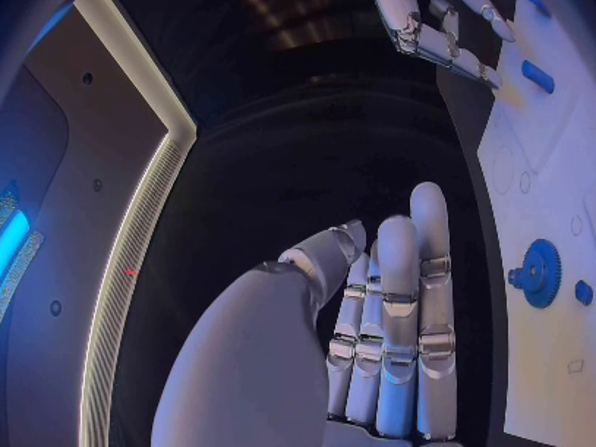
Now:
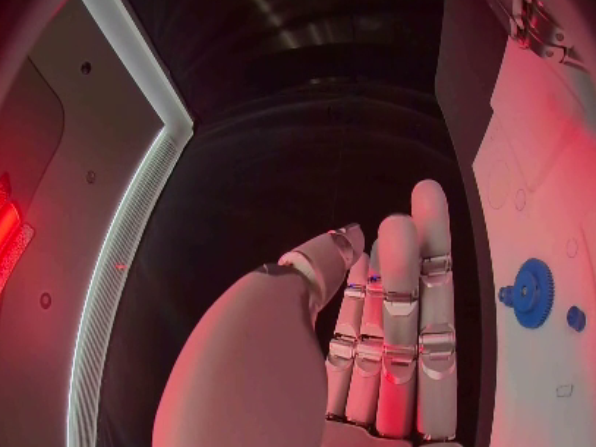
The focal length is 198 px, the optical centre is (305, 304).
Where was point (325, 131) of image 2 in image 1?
[329, 127]
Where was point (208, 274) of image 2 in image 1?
[217, 274]
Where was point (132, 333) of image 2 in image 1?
[142, 336]
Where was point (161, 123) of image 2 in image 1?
[165, 129]
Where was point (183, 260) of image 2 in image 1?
[192, 262]
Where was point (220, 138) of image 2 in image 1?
[224, 140]
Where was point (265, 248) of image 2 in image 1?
[270, 245]
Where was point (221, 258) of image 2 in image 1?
[230, 258]
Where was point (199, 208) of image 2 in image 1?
[206, 210]
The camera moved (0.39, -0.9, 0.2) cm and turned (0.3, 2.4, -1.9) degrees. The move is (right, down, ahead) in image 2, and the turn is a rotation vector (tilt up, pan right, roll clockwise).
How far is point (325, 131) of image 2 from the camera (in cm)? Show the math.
Same point in image 1: (329, 127)
Lens distortion: too large to triangulate
Depth by eye ~ 73.9 cm
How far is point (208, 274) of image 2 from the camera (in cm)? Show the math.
Same point in image 1: (217, 274)
Lens distortion: too large to triangulate
Depth by eye ~ 73.6 cm
